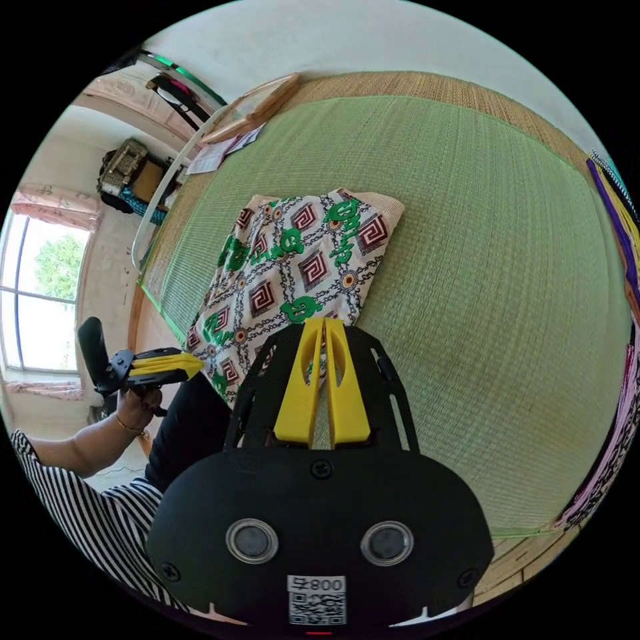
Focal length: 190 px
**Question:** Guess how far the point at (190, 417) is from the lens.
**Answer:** Its depth is about 322 mm.

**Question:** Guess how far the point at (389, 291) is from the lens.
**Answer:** Its depth is about 223 mm.

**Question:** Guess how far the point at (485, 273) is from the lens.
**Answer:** Its depth is about 167 mm.

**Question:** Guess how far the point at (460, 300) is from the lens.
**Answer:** Its depth is about 180 mm.

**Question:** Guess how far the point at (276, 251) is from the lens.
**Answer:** Its depth is about 284 mm.

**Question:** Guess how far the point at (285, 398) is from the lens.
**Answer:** Its depth is about 71 mm.

